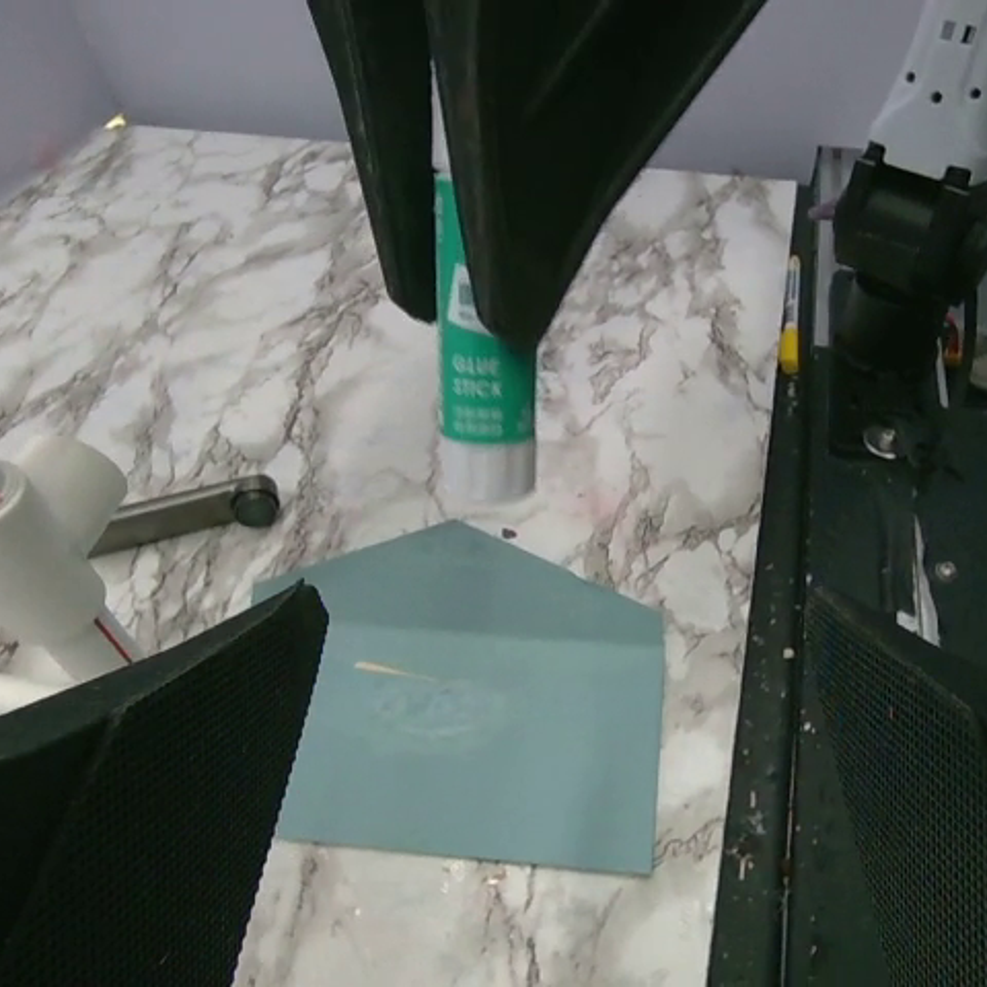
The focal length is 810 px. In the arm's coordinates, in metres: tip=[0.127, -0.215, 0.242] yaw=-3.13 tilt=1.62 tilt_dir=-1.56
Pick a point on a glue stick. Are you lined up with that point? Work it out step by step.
Glue stick: pixel (490, 381)
Spot straight below the gripper: (597, 948)
Gap right in the image ≈ -0.013 m
Gap up in the image ≈ 0.030 m
Image right, in the arm's axes = (cos(yaw), sin(yaw)) = (cos(-3.13), sin(-3.13)) = (-1.000, -0.012)
Image up, in the arm's axes = (-sin(yaw), cos(yaw)) = (0.012, -1.000)
Move = gap right · image right + gap up · image up = -0.013 · (-1.000, -0.012) + 0.030 · (0.012, -1.000) = (0.013, -0.030) m
Target = tip + move = (0.127, -0.215) + (0.013, -0.030) = (0.140, -0.245) m
Distance to move = √(0.013² + (-0.030)²) = 0.033 m
Lined up (within 0.02 m)? 0.033 ≥ 0.02, so no
